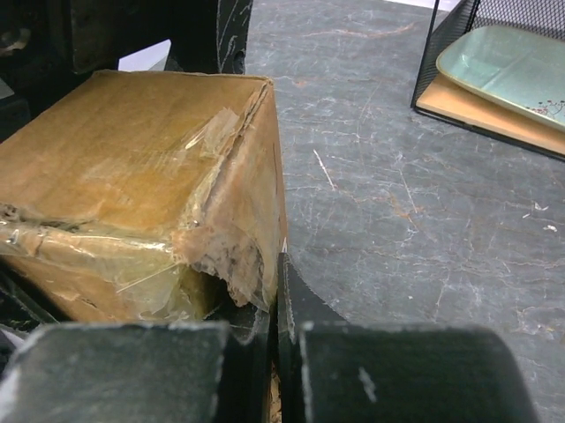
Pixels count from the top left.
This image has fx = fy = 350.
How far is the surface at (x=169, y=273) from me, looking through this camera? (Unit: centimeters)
7.1 cm from the camera.
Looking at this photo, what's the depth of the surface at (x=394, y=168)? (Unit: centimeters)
Somewhere near 38.9 cm.
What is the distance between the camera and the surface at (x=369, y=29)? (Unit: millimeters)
Around 559 mm.
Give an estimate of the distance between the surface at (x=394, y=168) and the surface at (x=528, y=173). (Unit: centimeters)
I get 13.8 cm.
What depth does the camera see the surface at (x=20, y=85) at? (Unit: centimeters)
The surface at (x=20, y=85) sits about 10.5 cm away.
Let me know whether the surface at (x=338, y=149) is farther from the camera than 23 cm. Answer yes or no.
yes
